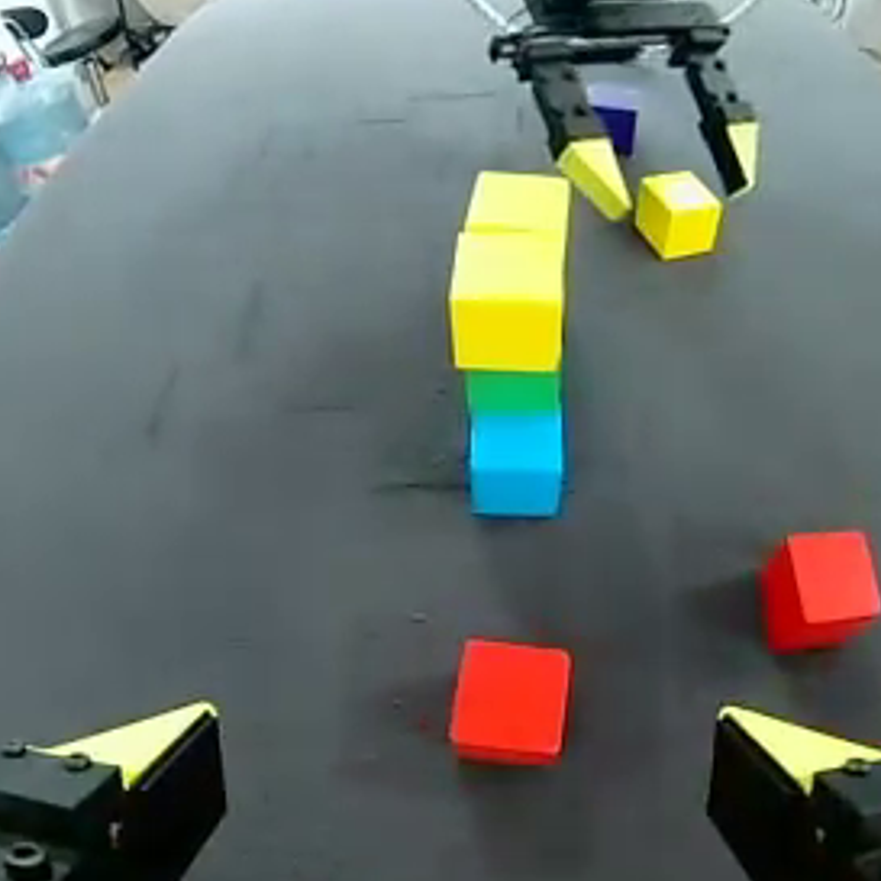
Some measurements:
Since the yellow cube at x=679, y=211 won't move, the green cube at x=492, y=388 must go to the right in the image to meet it.
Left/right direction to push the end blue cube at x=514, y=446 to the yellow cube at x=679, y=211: right.
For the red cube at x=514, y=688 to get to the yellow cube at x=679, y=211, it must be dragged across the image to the right.
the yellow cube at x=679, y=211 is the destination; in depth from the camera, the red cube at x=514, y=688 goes farther
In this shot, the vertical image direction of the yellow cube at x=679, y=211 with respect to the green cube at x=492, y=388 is up.
